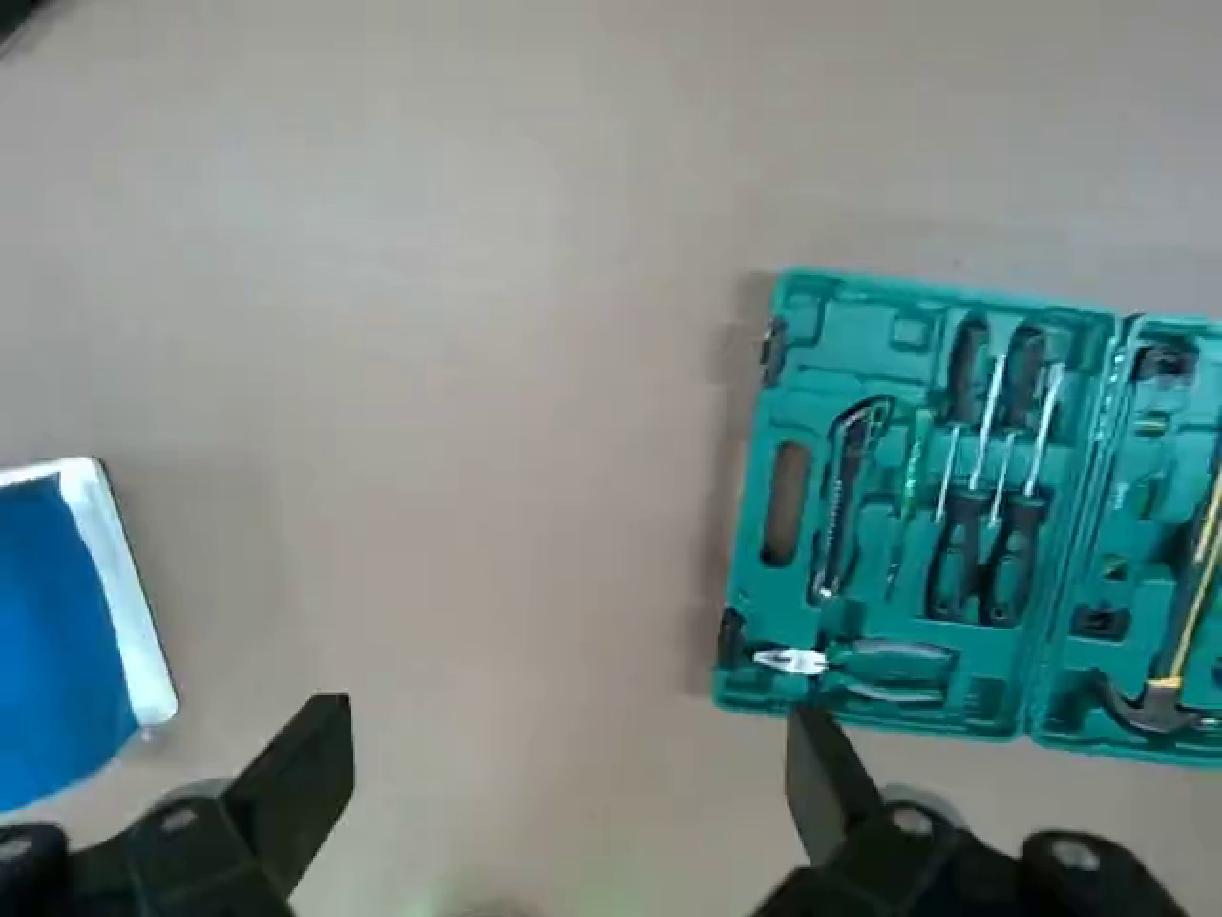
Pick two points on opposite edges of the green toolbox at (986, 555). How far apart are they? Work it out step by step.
True size ≈ 35.1 cm
Edge pixels: (965, 735), (1017, 299)
Size in pixels = √((1017 - 965)² + (735 - 299)²) = 439 px
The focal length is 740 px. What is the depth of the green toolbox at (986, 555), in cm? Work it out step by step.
Distance from the camera = focal length × true size / size in pixels = 740 × 35.1 / 439 = 59.2 cm
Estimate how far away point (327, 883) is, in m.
0.681
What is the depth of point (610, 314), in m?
0.576
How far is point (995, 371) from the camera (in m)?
0.556
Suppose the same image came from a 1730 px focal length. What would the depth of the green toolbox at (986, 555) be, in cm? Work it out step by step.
Distance from the camera = focal length × true size / size in pixels = 1730 × 35.1 / 439 = 138.3 cm
